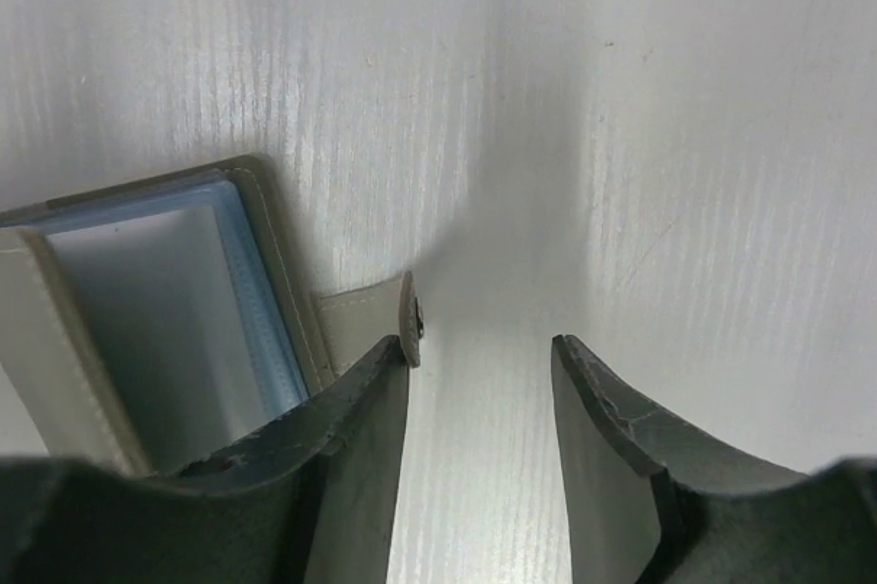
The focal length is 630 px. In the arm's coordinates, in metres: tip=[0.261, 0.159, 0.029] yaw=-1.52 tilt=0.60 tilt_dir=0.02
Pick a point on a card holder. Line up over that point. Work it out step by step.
Card holder: pixel (3, 251)
Where the gripper would land: (478, 313)
Error right in the image: about -0.099 m
Error up in the image: about 0.027 m
Image right, in the arm's axes = (cos(yaw), sin(yaw)) = (cos(-1.52), sin(-1.52)) = (0.051, -0.999)
Image up, in the arm's axes = (-sin(yaw), cos(yaw)) = (0.999, 0.051)
Move = error right * image right + error up * image up = -0.099 * (0.051, -0.999) + 0.027 * (0.999, 0.051) = (0.022, 0.100) m
New position = tip + move = (0.261, 0.159) + (0.022, 0.100) = (0.283, 0.259) m
Length of the move = sqrt(0.022^2 + 0.100^2) = 0.102 m
Already lined up (within 0.02 m)? 0.102 >= 0.02, so no
